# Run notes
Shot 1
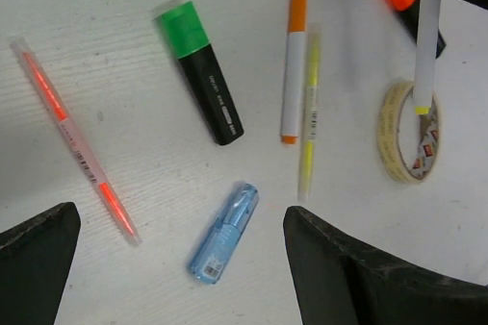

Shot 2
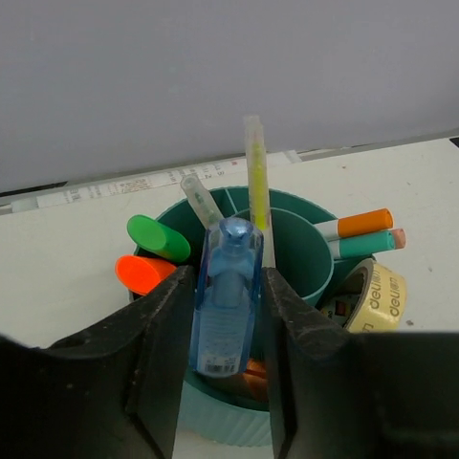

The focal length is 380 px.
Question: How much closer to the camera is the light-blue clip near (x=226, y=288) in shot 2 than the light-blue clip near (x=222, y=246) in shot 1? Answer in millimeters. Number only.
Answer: 162

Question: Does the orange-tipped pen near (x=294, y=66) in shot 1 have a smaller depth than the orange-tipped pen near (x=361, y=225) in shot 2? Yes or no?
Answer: no

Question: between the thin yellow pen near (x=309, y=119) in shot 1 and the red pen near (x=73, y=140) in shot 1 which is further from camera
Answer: thin yellow pen

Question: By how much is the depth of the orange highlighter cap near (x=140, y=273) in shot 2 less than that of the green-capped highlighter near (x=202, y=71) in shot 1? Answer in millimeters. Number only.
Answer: 88

